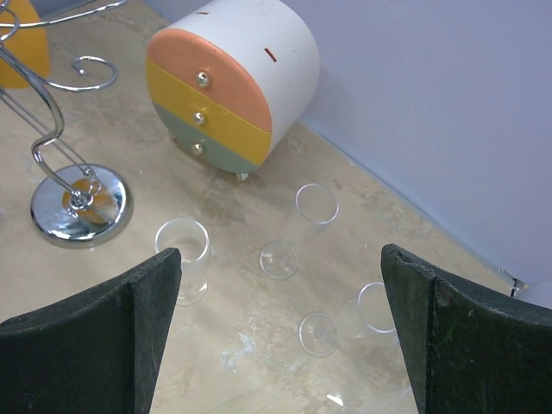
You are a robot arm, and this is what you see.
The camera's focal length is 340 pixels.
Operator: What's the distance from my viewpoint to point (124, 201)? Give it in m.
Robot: 0.552m
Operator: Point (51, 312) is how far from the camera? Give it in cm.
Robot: 8.0cm
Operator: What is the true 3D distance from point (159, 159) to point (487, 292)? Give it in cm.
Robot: 61.5cm
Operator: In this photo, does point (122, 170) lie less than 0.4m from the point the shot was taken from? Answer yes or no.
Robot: no
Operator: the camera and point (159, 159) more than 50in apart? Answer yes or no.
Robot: no
